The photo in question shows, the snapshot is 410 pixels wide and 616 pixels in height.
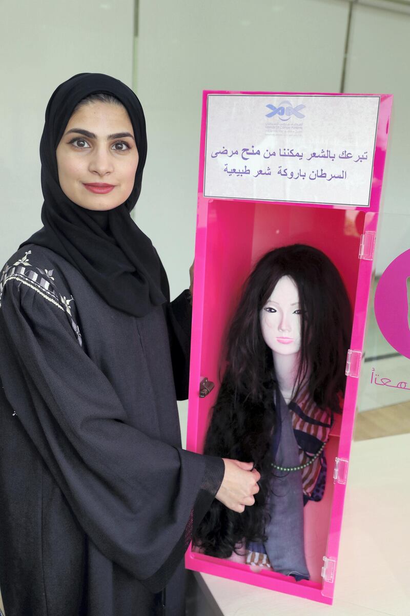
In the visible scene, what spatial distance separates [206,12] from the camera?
2412 millimetres

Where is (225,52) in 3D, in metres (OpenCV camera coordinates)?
(0.09, -1.17, 2.48)

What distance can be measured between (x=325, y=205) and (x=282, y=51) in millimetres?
1926

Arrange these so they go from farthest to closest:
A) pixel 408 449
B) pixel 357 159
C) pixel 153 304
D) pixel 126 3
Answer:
pixel 126 3 → pixel 408 449 → pixel 153 304 → pixel 357 159

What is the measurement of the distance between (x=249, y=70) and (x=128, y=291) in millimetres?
1892

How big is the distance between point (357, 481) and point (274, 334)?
687mm

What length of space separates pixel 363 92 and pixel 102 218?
7.11 feet

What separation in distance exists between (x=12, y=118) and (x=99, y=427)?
162 centimetres

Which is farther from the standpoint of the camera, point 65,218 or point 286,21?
point 286,21

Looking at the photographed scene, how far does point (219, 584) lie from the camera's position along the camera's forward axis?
1156 millimetres

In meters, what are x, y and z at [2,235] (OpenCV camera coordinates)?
(-0.81, -0.29, 2.16)

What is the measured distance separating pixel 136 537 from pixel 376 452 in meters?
1.03

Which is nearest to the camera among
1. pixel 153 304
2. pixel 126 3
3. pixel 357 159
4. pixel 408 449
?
pixel 357 159

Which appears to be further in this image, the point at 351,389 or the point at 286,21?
the point at 286,21

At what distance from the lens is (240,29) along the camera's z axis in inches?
97.3

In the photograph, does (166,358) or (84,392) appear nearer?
(84,392)

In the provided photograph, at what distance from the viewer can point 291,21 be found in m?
2.53

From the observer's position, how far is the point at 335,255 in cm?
129

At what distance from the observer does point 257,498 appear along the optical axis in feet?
3.94

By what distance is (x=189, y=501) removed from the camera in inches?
39.2

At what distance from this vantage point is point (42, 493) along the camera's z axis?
1.02 metres

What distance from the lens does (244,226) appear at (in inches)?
49.6

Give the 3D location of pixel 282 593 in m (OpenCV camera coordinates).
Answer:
(0.16, 0.59, 1.13)
